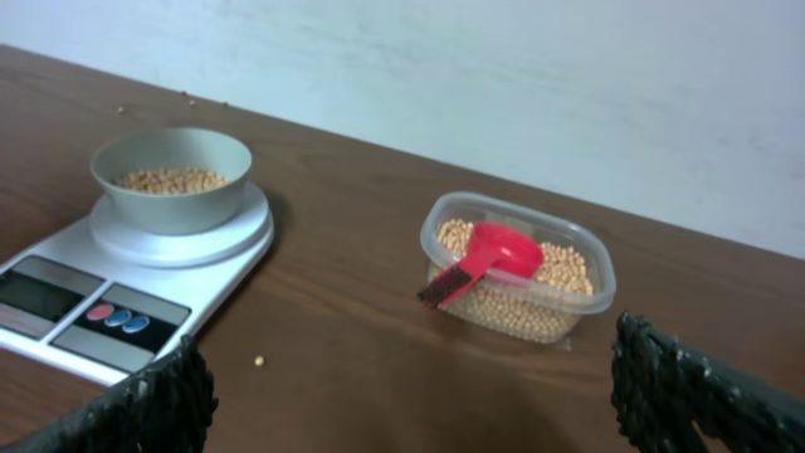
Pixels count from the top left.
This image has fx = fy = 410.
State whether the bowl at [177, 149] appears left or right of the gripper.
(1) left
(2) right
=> (1)
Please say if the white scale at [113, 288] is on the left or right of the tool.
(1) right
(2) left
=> (2)
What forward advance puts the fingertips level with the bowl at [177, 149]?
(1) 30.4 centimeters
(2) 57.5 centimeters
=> (1)
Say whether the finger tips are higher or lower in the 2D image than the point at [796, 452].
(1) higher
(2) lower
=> (1)
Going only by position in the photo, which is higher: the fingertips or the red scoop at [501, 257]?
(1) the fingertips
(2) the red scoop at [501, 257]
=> (2)
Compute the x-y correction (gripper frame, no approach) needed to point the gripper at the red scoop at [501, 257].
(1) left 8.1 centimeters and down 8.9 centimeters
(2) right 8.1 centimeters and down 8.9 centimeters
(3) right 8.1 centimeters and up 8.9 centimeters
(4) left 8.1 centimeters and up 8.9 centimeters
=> (2)
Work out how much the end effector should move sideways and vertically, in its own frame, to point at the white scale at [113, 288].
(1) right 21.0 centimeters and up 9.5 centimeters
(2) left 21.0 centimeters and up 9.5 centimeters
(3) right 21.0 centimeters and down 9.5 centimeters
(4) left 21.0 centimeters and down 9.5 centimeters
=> (4)
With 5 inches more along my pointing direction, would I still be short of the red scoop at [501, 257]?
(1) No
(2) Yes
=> (2)
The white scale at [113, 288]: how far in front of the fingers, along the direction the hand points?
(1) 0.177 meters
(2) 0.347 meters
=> (1)
